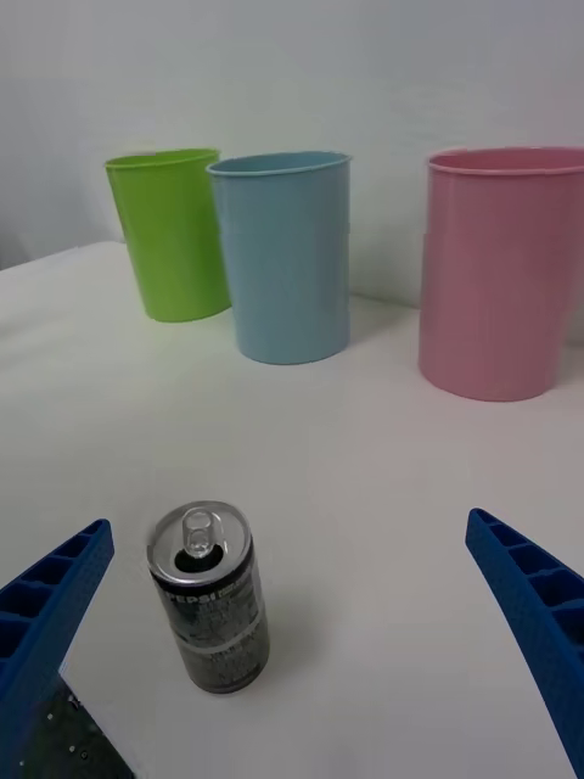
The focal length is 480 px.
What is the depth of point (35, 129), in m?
1.167
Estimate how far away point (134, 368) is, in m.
0.612
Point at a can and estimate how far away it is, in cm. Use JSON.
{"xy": [211, 597], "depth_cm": 22.0}
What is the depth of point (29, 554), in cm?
36.5
